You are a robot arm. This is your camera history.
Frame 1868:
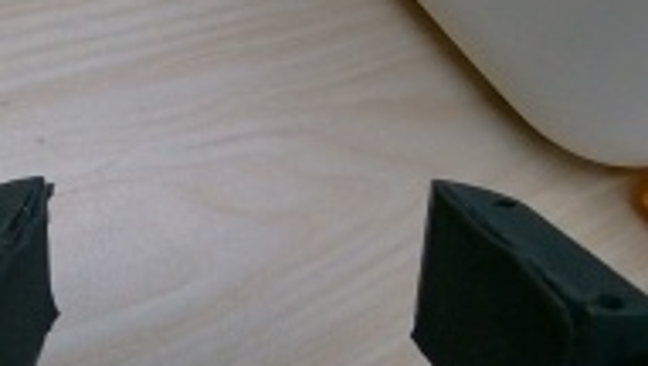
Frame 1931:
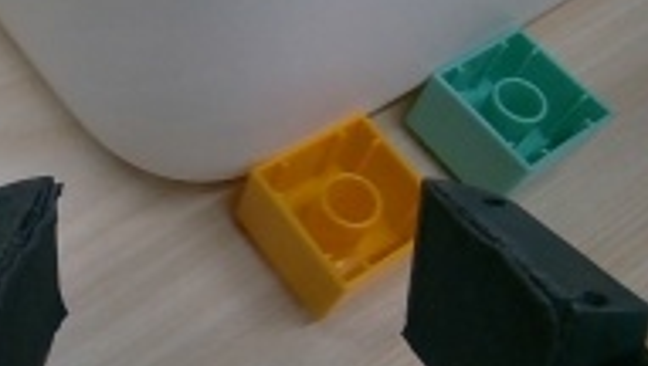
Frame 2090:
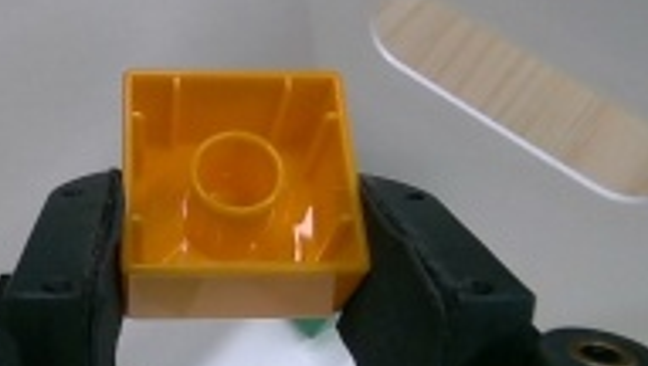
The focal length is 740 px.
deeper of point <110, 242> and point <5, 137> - Point <5, 137>.
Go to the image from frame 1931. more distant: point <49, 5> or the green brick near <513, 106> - The green brick near <513, 106>.
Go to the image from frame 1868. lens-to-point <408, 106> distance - 20.2 centimetres.
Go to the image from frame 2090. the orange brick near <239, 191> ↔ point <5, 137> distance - 8.5 centimetres.
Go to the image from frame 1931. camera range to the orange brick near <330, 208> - 16.2 centimetres.
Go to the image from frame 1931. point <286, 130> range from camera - 15.5 centimetres.
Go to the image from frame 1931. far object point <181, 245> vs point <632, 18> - Point <632, 18>.
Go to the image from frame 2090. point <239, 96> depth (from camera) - 10.1 centimetres.
